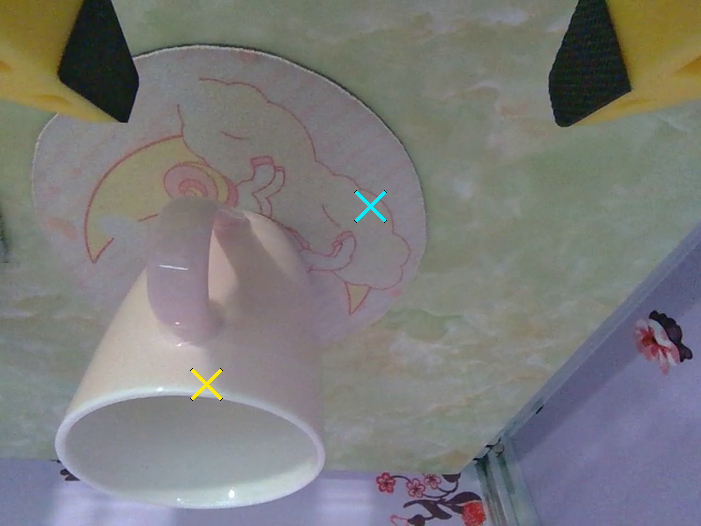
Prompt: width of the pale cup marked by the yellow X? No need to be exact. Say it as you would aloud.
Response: seventy-three millimetres

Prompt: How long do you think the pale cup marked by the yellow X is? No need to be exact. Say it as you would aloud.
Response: one hundred twelve millimetres

